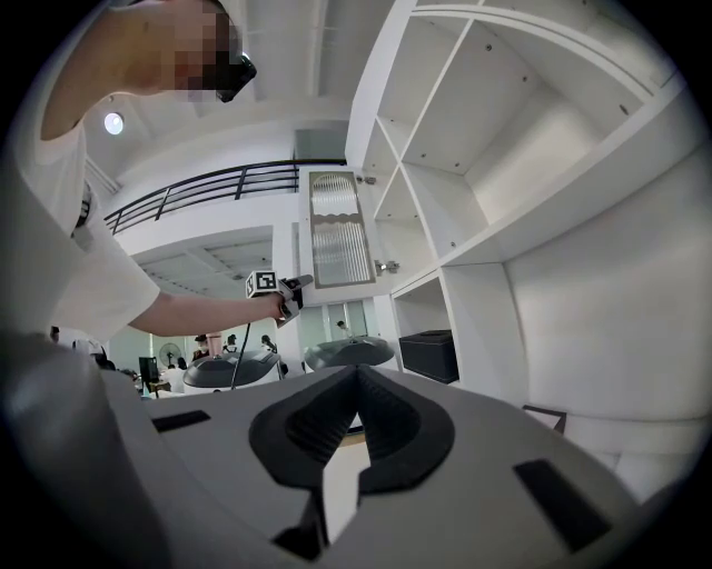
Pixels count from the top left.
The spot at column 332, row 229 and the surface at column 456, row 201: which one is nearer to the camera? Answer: surface at column 456, row 201
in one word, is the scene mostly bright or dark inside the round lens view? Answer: bright
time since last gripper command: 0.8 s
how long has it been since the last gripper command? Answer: it's been 0.8 s since the last gripper command.
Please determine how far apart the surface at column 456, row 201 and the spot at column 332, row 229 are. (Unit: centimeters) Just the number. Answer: 43.9
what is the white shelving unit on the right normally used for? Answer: it's normally used for storing or displaying things.
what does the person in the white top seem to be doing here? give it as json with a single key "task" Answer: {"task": "using a hand-held gripper at a cabinet door with a ribbed glass panel"}
